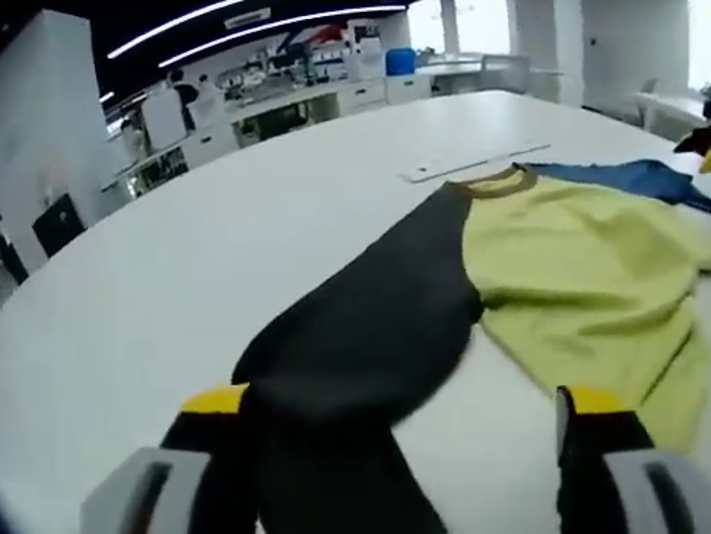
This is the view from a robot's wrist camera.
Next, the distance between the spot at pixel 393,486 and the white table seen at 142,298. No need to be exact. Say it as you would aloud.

fourteen inches

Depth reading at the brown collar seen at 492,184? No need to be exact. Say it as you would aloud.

fourteen inches

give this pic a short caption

gripper reaching toward a colorful shirt

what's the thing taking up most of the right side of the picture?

a long-sleeved shirt

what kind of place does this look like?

a lab or workshop

